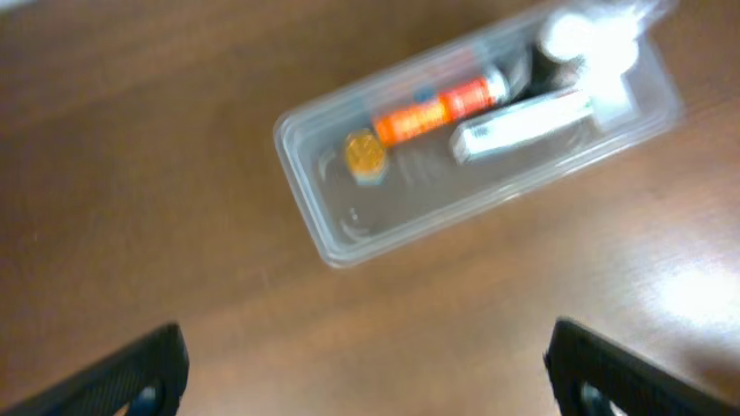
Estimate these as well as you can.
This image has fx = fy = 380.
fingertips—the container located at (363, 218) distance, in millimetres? 314
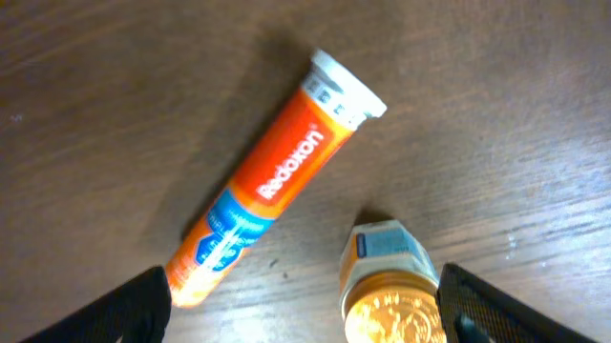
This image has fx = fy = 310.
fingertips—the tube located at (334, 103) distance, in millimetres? 62
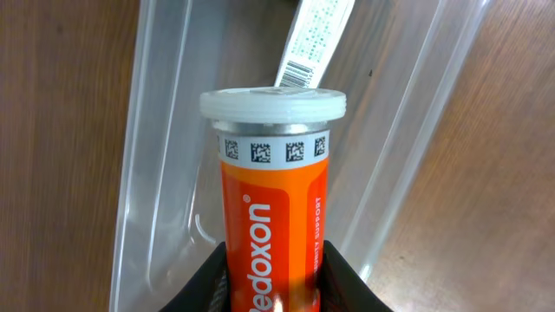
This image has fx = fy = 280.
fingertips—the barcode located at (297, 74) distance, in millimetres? 109
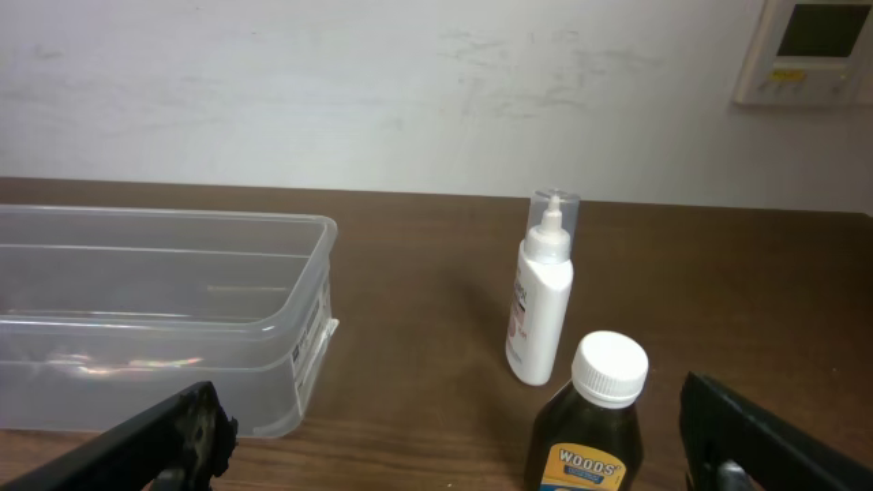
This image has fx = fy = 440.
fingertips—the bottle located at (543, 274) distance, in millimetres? 198
